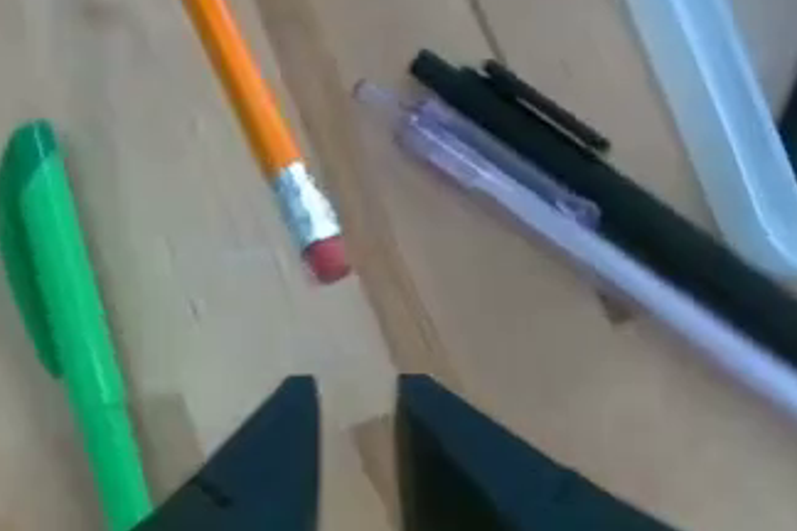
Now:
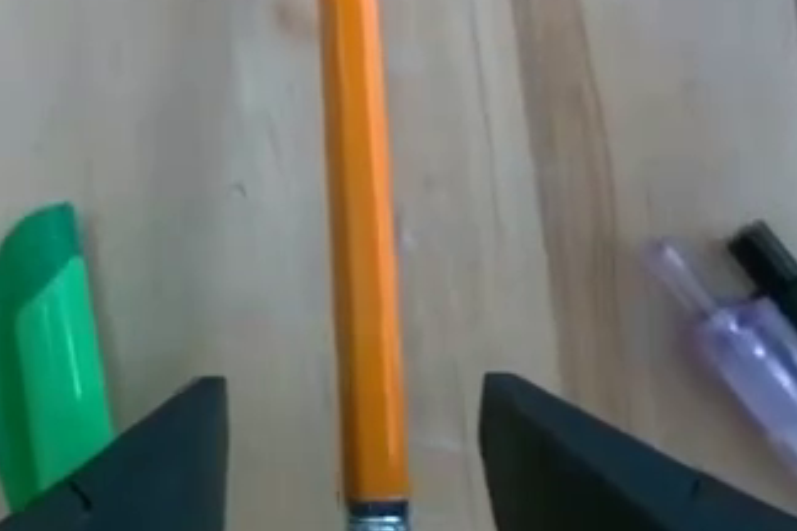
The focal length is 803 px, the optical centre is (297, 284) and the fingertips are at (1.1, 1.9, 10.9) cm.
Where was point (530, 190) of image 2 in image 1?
[277, 78]
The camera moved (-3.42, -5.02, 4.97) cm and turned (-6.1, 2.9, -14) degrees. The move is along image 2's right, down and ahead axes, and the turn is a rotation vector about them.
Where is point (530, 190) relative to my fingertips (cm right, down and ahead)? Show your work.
Match in image 1: (277, 78)
Lens distortion: small
With the camera's turn undone = (277, 78) rotated by (6.1, -2.9, 14) degrees = (298, -19)
Parallax in x = 298 - 530 = -232 px
Pixels from centre = 298 - 297 = 1 px
Depth = (focal length × move right - pixels from centre × move ahead) / parallax = (803 × (-3.42) - 1 × 4.97) / (-232) = (-2746.26 - 4.97) / (-232) = -2751.23 / (-232) = 11.9 cm
Right of the camera = (x - centre x) × depth / focal length = (530 - 297) × 11.9 / 803 = 3.5 cm
Down from the camera = (y - centre y) × depth / focal length = (190 - 284) × 11.9 / 803 = -1.4 cm
From the fingertips = (right, down, depth) - fingertips = (3.5, -1.4, 11.9) - (1.1, 1.9, 10.9) = (2.4, -3.3, 1.0) cm
Between the fingers? no
